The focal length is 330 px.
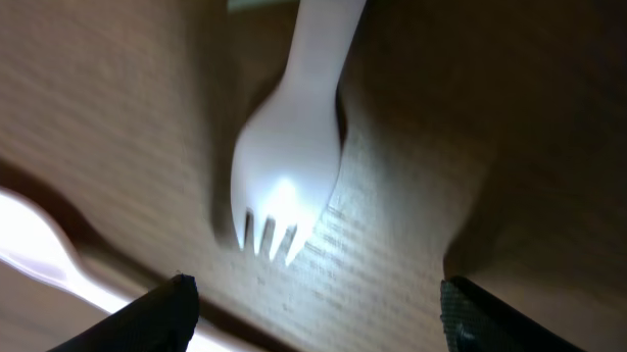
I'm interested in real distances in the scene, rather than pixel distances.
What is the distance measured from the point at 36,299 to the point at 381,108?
16.2 centimetres

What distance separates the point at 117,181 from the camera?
103 millimetres

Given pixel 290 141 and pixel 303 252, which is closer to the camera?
pixel 290 141

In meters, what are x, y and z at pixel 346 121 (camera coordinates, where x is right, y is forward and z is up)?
(0.008, 0.083, 0.014)

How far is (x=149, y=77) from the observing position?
0.280 ft

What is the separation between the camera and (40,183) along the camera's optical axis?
0.354 feet

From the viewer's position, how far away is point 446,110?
0.257ft

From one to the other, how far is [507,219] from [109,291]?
0.428ft

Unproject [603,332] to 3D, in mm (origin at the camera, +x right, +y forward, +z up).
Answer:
(91, 103, -49)

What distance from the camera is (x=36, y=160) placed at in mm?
104

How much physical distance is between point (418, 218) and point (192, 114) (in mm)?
68

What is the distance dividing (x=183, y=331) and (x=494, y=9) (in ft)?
0.357

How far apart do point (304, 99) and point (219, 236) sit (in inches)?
2.21

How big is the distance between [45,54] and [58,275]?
75mm

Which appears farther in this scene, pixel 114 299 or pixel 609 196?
pixel 114 299

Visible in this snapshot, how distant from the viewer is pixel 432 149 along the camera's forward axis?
0.083 metres

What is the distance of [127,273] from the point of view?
122mm

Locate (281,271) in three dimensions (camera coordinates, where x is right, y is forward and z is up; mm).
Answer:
(-11, 110, -32)

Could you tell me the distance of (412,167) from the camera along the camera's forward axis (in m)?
0.086

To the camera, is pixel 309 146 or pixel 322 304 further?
pixel 322 304

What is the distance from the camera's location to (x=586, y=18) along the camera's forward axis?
6.6 centimetres
